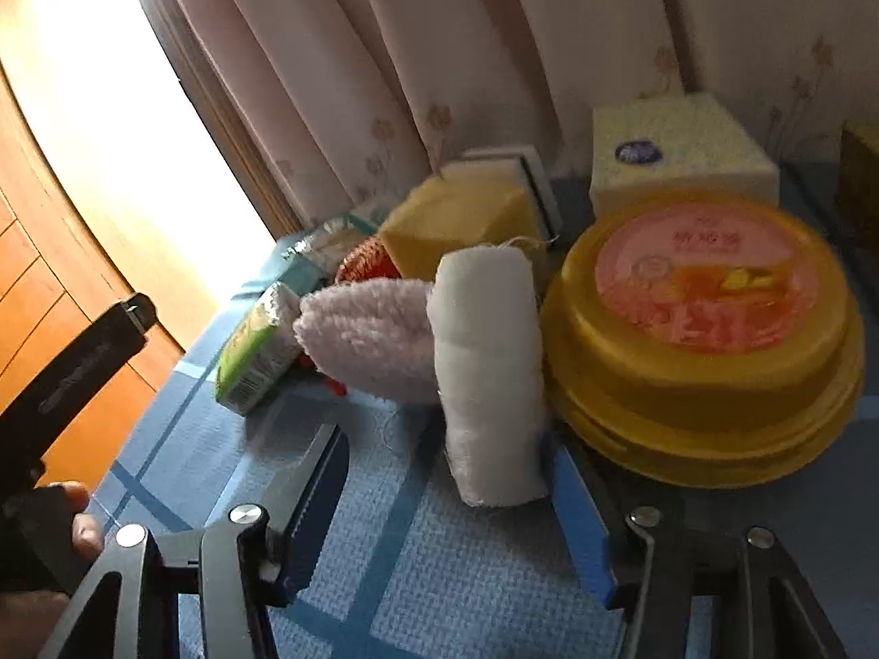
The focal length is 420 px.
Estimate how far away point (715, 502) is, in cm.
10.4
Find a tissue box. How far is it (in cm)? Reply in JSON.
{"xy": [675, 151], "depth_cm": 16.2}
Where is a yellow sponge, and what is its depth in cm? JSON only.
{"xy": [459, 226], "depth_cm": 15.8}
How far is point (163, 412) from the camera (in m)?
0.262
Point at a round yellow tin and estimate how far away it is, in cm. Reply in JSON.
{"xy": [702, 320], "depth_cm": 9.4}
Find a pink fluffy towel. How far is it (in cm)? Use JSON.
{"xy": [371, 334], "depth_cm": 14.6}
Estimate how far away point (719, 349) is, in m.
0.086
